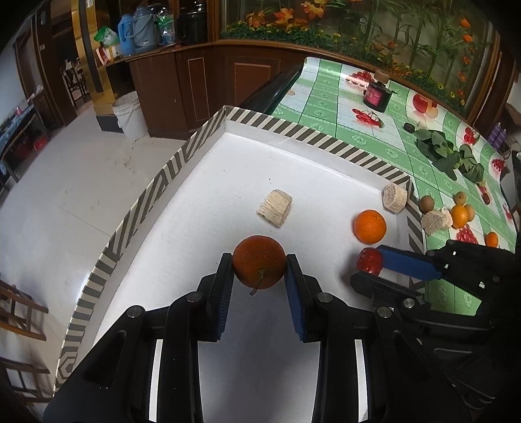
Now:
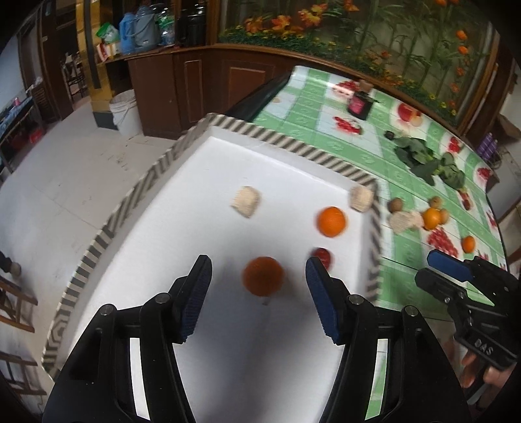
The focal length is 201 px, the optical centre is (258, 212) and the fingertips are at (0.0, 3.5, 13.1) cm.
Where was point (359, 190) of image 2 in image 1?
[392, 189]
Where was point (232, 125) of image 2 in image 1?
[251, 118]
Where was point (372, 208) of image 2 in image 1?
[406, 208]
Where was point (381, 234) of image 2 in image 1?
[421, 237]
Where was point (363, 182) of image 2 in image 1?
[396, 180]
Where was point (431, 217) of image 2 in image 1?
[460, 215]
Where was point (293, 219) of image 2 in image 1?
[328, 225]
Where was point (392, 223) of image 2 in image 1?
[425, 224]
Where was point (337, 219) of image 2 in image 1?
[376, 224]
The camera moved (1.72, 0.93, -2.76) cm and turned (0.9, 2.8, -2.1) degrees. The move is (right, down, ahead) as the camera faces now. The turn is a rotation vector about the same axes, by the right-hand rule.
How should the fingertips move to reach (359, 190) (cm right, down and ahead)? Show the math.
In image 1: (392, 189)
Lens distortion: too large to triangulate
Depth by eye ≈ 21.0 cm
Right of the camera ≈ 11.6 cm
Down from the camera ≈ -2.6 cm
Offset = (right, down, depth) − fingertips = (11.6, -2.6, 21.0) − (0.0, 3.5, 13.1) = (11.6, -6.1, 7.9) cm
Between the fingers? no
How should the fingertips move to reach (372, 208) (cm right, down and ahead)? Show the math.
In image 1: (406, 208)
Lens distortion: too large to triangulate
Depth by eye ≈ 20.2 cm
Right of the camera ≈ 12.9 cm
Down from the camera ≈ -0.5 cm
Offset = (right, down, depth) − fingertips = (12.9, -0.5, 20.2) − (0.0, 3.5, 13.1) = (12.9, -4.0, 7.1) cm
Between the fingers? no
